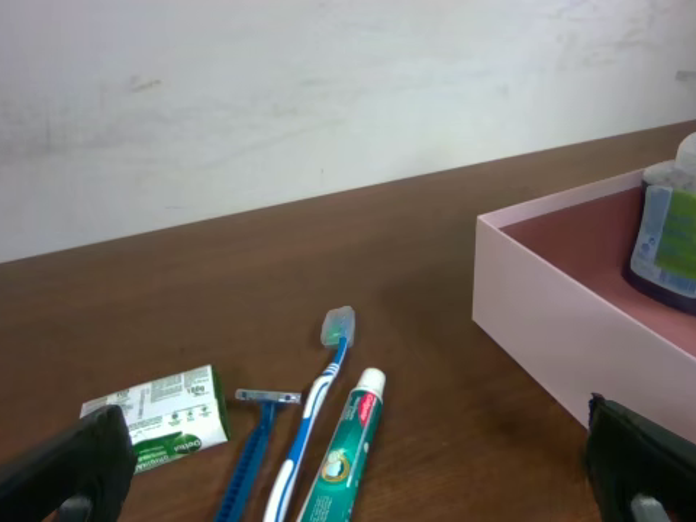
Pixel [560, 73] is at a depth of 64.5 centimeters.
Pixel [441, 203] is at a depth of 57.5 centimeters.
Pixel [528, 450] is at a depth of 27.4 centimeters.
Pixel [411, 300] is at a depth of 41.5 centimeters.
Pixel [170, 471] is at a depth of 29.0 centimeters.
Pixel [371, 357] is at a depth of 35.8 centimeters.
